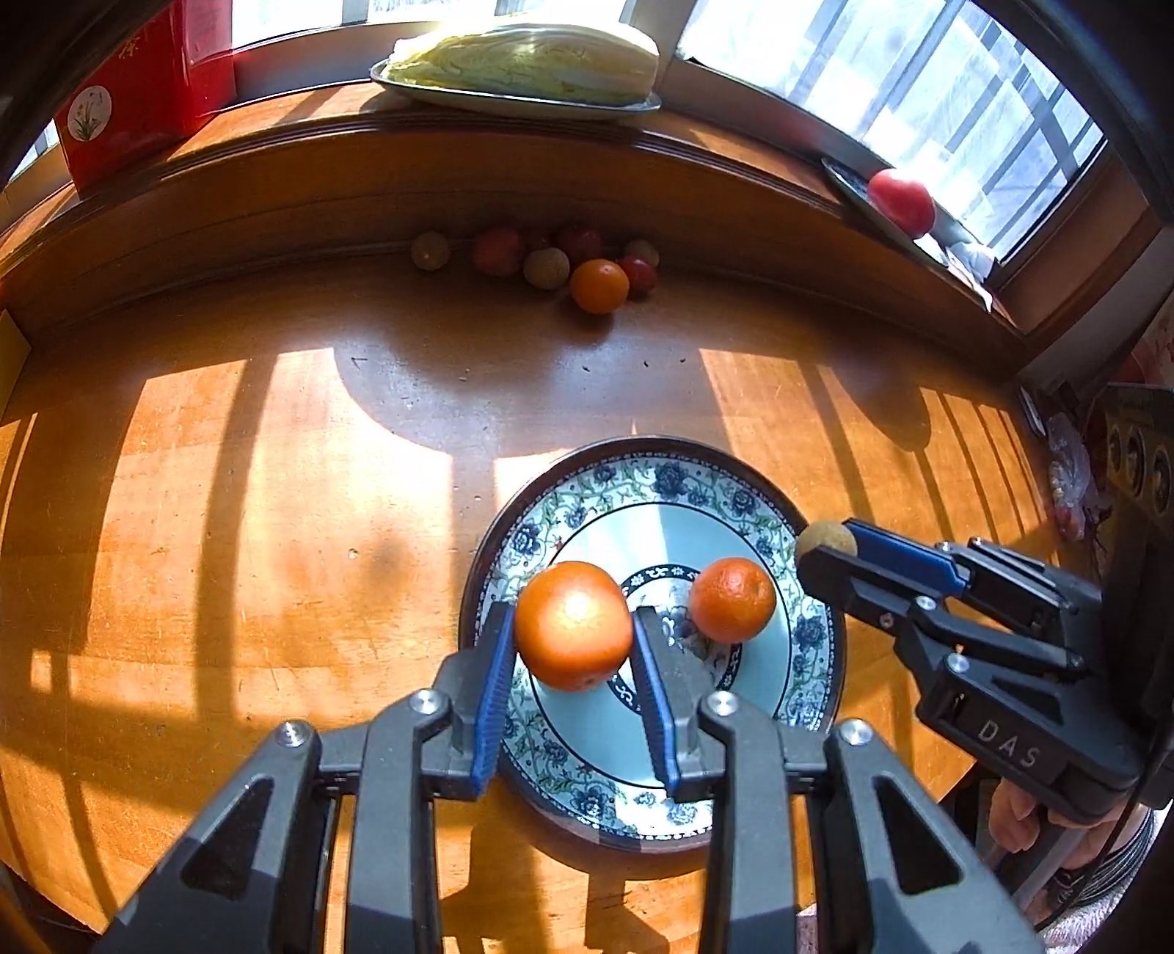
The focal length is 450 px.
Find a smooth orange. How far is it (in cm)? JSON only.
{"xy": [572, 624], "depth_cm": 10.4}
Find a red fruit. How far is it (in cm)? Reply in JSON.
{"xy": [499, 249], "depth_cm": 22.6}
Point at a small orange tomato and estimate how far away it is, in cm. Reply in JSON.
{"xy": [596, 282], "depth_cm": 22.7}
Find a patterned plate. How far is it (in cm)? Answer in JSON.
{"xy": [646, 508], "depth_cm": 20.0}
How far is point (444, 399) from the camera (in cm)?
20.6
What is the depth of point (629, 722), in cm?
16.2
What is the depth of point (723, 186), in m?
0.232
